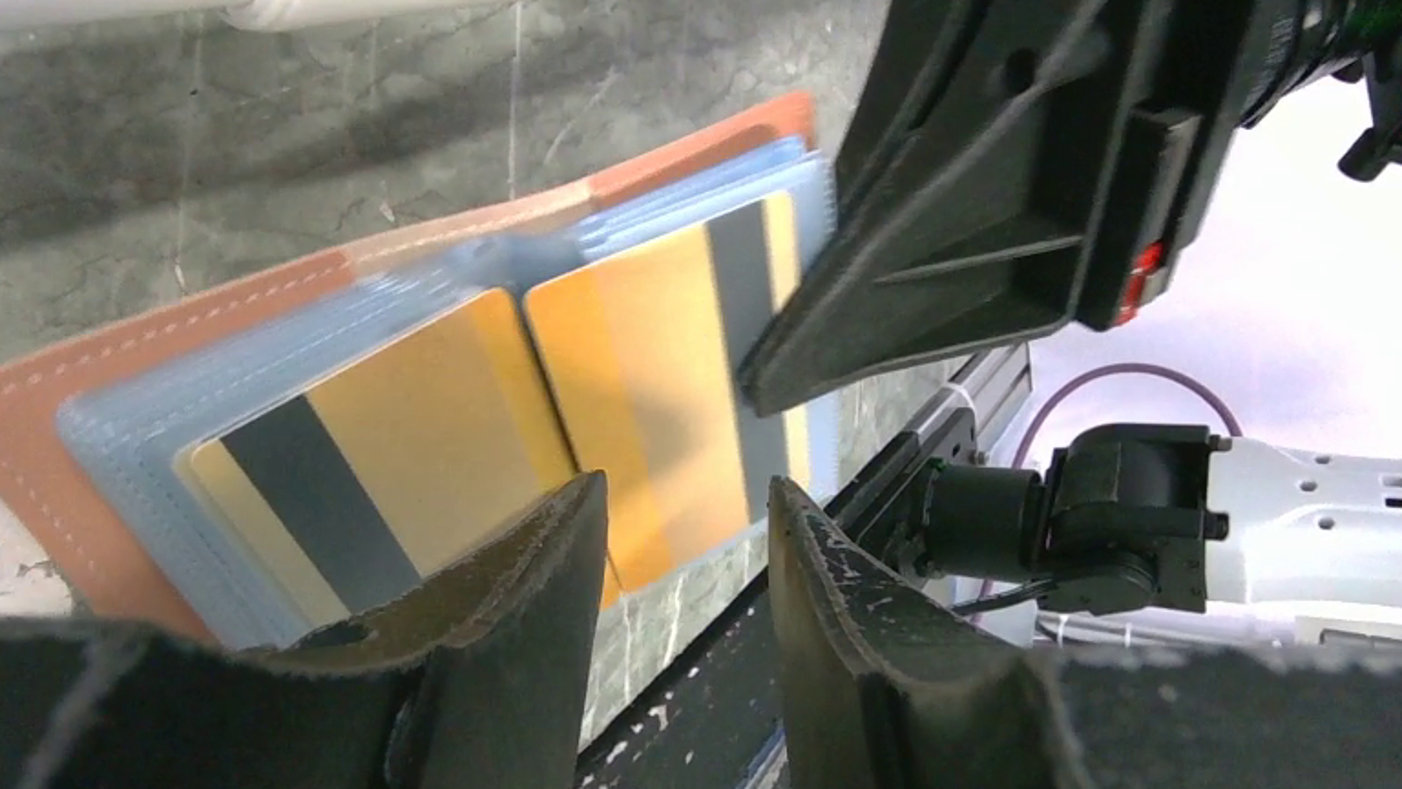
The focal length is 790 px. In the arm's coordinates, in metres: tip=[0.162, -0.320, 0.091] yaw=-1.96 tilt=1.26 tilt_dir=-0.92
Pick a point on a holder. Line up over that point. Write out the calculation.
Holder: at (57, 430)
Going straight down, the gripper lands at: (425, 480)
Error right in the picture ≈ -0.079 m
Error up in the picture ≈ 0.009 m
Picture right, in the arm's axes = (cos(yaw), sin(yaw)) = (cos(-1.96), sin(-1.96)) = (-0.379, -0.925)
Picture up, in the arm's axes = (-sin(yaw), cos(yaw)) = (0.925, -0.379)
Move = error right · picture right + error up · picture up = -0.079 · (-0.379, -0.925) + 0.009 · (0.925, -0.379) = (0.038, 0.070) m
New position = tip + move = (0.162, -0.320) + (0.038, 0.070) = (0.200, -0.250) m
Distance to move = √(0.038² + 0.070²) = 0.080 m
Lined up before the move (within 0.02 m)? 0.080 ≥ 0.02, so no
